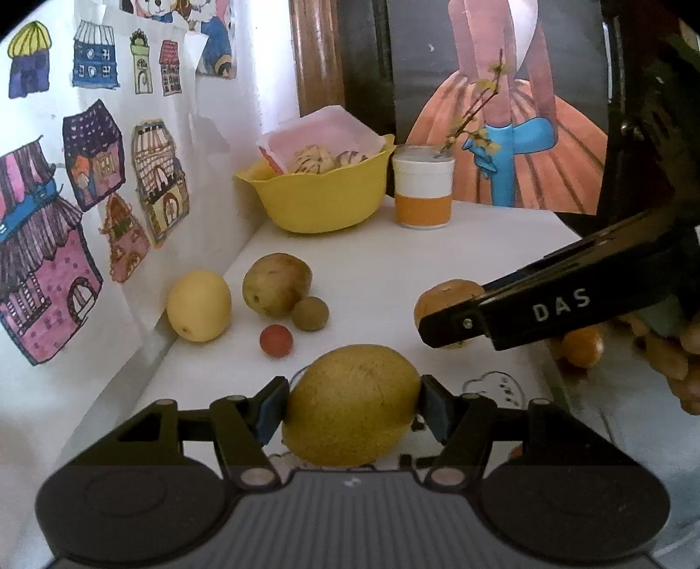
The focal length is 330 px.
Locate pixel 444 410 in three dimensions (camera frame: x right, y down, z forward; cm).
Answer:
(3.2, 3.7, 10.5)

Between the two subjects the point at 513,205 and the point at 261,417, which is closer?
the point at 261,417

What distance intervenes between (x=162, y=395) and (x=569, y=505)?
0.783 ft

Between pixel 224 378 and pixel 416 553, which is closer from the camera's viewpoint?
pixel 416 553

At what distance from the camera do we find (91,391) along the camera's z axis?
0.142 m

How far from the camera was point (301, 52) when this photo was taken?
1.305 feet

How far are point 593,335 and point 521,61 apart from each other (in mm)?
713

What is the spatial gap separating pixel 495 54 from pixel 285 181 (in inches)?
24.40

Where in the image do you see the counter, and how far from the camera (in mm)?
(437, 262), 335 mm

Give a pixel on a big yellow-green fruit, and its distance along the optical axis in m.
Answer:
(351, 405), 0.120 m

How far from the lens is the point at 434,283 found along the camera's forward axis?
30.2 cm

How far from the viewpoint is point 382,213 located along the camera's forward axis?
473mm

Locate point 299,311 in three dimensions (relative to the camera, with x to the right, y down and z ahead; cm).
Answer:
(-4.0, 0.6, 24.6)

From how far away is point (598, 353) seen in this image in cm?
17.7

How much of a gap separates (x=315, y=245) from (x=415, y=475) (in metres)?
0.353

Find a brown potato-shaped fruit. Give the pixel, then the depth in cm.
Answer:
[277,285], 24.2 cm

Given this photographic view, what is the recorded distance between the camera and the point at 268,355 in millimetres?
226

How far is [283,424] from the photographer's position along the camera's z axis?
132 millimetres

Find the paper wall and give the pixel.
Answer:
[66,197]

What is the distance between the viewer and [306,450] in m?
0.124

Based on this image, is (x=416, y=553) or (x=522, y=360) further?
(x=522, y=360)
